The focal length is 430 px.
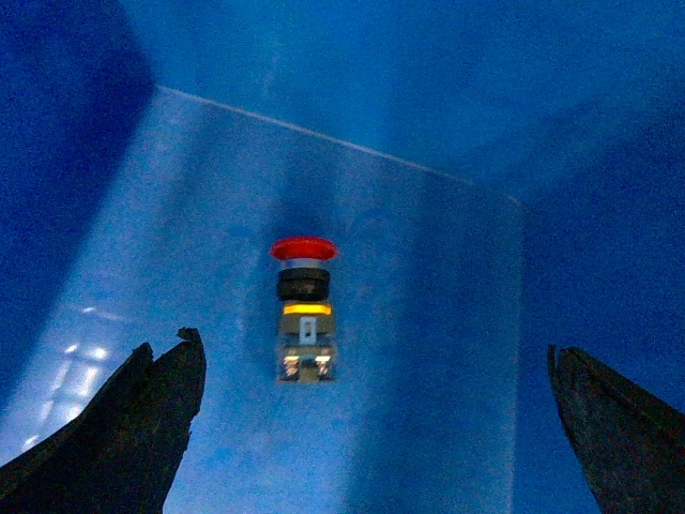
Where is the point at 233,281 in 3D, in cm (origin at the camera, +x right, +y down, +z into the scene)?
(-6.6, 1.2, 25.8)

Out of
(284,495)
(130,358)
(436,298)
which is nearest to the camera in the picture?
(130,358)

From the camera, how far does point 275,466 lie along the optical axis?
22.7 cm

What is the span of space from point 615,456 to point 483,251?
9.17 inches

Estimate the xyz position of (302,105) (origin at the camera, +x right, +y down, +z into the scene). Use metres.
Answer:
(-0.027, -0.104, 0.281)

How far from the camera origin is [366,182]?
306 mm

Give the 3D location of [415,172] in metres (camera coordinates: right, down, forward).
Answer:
(0.054, -0.067, 0.319)

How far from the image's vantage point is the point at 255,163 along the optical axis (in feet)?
0.961

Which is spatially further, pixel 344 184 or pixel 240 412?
pixel 344 184

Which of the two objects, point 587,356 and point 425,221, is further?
point 425,221

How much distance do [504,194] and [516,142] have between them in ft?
0.197

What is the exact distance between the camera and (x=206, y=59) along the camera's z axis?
26.2 cm

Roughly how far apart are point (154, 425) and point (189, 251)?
192 mm

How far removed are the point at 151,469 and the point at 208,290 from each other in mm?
178

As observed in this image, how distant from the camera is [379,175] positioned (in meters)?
0.311

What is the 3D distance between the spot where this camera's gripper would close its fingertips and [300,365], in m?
0.148

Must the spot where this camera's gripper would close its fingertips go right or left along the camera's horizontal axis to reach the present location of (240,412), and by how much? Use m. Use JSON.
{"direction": "left", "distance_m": 0.064}

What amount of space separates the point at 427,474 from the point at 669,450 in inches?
7.71

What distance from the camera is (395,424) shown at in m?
0.250

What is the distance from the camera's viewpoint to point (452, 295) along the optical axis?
287mm

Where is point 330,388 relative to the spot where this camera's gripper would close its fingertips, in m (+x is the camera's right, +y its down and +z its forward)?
(-0.015, 0.051, 0.147)

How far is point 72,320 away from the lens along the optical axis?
0.753 ft

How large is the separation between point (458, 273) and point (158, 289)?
193 mm

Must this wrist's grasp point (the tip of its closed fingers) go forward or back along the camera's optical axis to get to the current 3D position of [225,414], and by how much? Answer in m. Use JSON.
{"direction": "forward", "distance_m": 0.130}

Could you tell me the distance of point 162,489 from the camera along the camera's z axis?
8.6cm

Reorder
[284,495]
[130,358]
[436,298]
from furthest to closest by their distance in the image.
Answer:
1. [436,298]
2. [284,495]
3. [130,358]
